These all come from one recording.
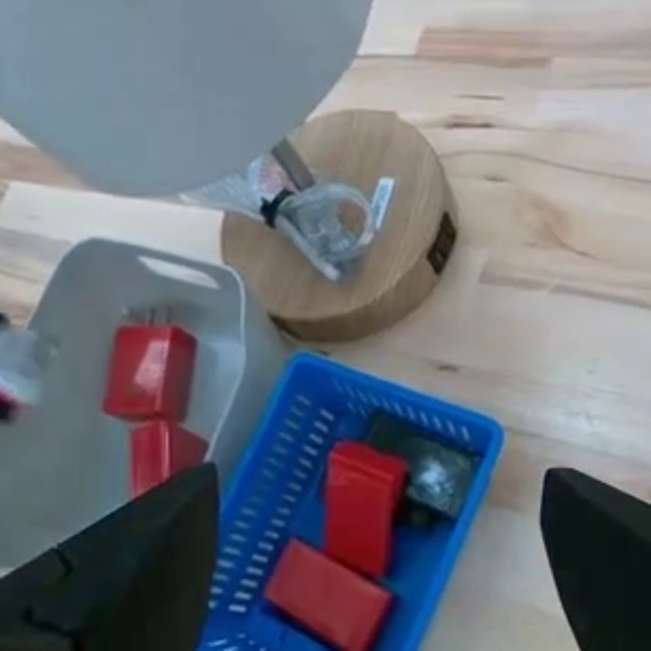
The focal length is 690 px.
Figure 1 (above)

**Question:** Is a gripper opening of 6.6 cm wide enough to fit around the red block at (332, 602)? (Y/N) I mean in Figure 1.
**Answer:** Y

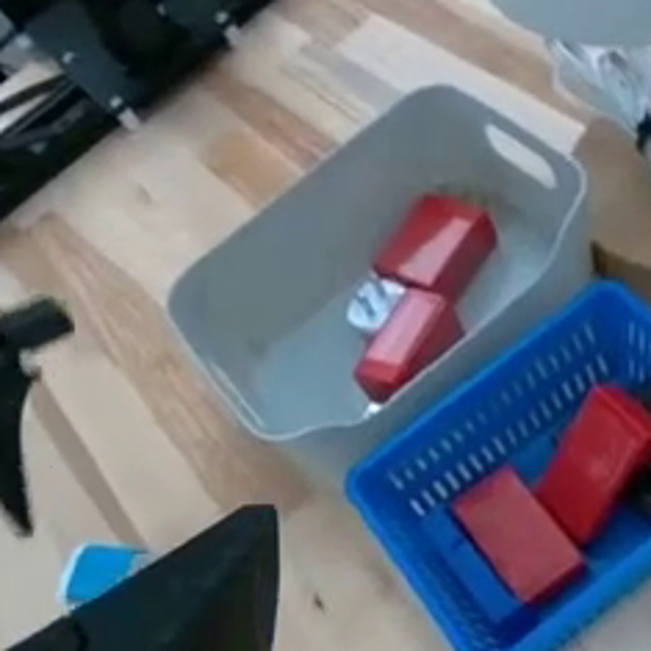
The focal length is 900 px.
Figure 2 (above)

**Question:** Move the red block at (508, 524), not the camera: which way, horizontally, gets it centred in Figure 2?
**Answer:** left

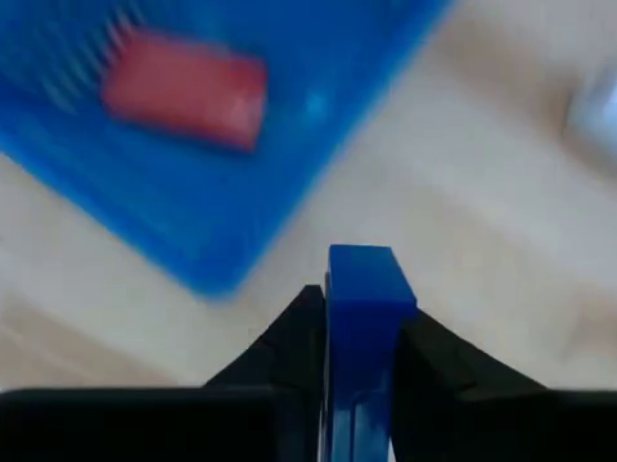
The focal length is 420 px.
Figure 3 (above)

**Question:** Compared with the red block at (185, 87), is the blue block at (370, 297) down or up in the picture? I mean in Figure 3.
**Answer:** down

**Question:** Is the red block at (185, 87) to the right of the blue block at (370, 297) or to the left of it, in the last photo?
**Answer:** left

